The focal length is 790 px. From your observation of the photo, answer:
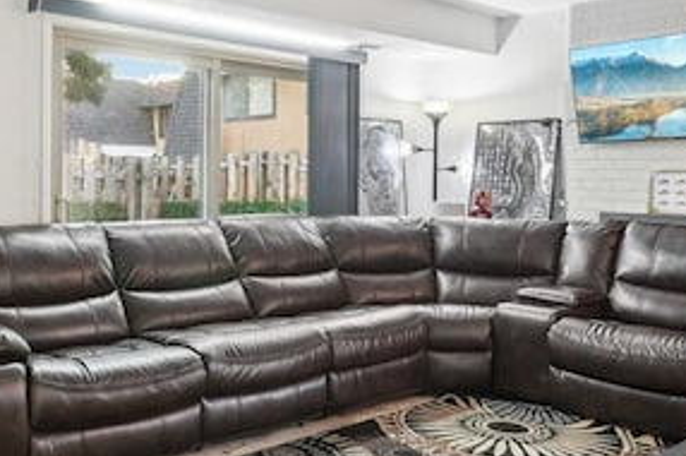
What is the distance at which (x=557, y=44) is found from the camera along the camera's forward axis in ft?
21.0

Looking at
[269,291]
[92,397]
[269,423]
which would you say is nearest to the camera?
[92,397]

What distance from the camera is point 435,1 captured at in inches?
233

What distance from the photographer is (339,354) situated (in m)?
4.25

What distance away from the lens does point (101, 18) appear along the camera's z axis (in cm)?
413

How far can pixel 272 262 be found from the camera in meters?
4.76

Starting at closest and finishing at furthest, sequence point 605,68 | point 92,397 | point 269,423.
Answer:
point 92,397, point 269,423, point 605,68

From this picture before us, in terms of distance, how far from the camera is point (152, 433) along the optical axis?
11.0 ft

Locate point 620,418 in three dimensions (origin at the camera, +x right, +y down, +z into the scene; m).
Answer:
(1.34, 0.94, 4.44)

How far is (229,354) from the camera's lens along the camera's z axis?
368 centimetres

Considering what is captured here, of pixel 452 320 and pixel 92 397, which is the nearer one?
pixel 92 397

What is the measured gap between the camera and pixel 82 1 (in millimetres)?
3979

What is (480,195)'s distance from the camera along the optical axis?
6.60 meters

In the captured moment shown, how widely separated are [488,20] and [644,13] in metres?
1.16

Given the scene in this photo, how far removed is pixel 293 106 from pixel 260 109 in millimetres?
341

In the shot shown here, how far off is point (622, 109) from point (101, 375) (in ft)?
13.5

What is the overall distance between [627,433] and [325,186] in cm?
262

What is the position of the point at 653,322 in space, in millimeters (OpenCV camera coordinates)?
(1649, 499, 4845)

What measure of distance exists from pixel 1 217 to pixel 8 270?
507mm

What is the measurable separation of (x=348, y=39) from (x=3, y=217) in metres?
2.80

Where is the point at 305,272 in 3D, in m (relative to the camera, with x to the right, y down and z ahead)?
(-0.25, 0.26, 4.95)

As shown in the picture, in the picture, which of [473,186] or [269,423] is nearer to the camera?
[269,423]

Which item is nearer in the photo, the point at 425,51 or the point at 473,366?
the point at 473,366
